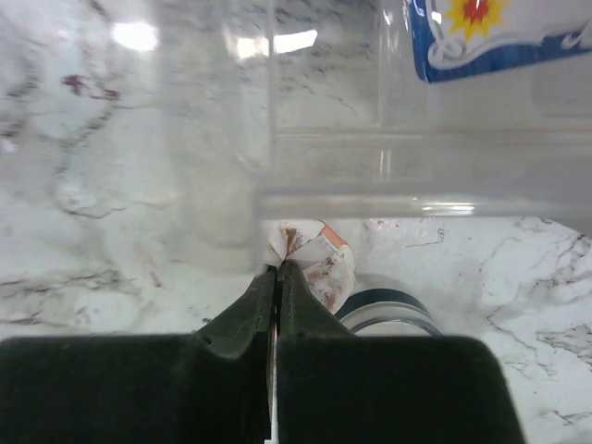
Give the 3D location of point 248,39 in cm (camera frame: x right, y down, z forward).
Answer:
(-2.2, -8.1, 15.7)

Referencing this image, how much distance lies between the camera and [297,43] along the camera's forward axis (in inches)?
6.21

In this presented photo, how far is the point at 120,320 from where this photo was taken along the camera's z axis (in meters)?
0.200

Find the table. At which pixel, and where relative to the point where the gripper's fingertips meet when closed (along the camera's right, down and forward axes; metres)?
[527, 277], offset (0.129, 0.009, 0.044)

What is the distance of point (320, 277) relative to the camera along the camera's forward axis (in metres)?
0.148

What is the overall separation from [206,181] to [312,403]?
0.517ft

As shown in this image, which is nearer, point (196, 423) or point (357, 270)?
point (196, 423)

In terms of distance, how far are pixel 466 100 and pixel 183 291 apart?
17.0 centimetres

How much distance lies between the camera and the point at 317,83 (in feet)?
0.534

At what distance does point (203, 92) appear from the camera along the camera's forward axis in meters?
0.164

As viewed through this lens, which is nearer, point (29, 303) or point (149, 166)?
point (149, 166)

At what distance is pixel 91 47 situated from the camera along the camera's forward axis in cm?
15.8

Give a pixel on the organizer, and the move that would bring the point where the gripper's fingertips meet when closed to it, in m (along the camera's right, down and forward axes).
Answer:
(416, 199), offset (0.064, -0.032, 0.030)

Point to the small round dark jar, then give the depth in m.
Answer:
[387,313], 0.175 m

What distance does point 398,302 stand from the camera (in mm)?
181

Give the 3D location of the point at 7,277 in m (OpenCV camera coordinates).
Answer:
(-0.155, 0.028, 0.191)

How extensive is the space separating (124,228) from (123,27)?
9.3 cm

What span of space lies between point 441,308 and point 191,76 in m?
0.173

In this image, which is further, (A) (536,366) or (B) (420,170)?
(A) (536,366)

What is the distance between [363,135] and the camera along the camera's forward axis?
170 mm
